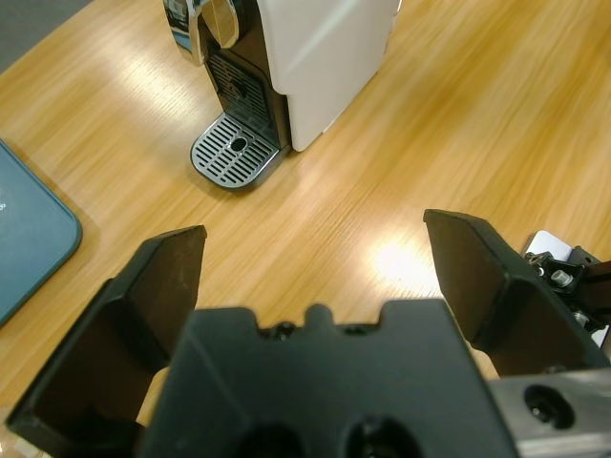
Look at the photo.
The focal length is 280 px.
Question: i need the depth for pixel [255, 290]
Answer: 11.8 inches

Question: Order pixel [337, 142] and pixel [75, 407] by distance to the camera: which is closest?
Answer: pixel [75, 407]

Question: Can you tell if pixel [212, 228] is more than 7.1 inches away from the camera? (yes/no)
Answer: yes

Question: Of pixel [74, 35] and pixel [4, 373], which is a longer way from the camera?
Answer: pixel [74, 35]

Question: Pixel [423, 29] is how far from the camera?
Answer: 15.9 inches

